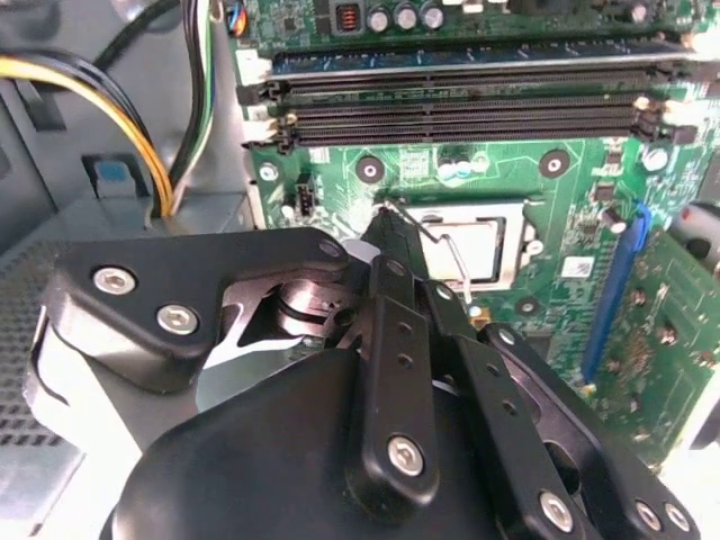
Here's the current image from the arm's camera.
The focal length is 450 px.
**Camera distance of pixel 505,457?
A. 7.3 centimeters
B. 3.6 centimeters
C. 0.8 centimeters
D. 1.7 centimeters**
A

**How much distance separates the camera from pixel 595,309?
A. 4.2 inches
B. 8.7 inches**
B

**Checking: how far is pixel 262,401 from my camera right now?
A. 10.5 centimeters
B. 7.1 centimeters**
B

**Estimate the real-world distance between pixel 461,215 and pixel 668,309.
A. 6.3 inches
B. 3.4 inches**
B

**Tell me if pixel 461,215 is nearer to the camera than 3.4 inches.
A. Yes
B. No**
B

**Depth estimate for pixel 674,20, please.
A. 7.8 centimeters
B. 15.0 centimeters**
B

